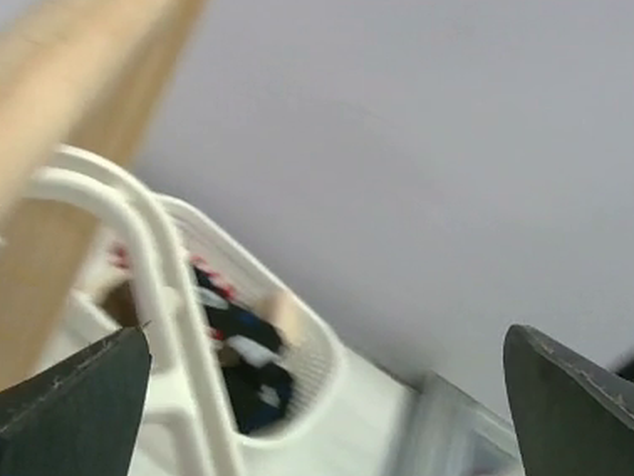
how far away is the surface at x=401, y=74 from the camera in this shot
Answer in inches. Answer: 32.7
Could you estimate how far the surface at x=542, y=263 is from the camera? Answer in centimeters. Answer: 90.0
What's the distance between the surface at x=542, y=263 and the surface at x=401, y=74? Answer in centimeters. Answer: 32.4
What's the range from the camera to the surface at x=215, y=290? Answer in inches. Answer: 34.1
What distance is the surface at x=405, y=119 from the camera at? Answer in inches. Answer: 33.8
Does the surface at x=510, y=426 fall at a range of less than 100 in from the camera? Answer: yes
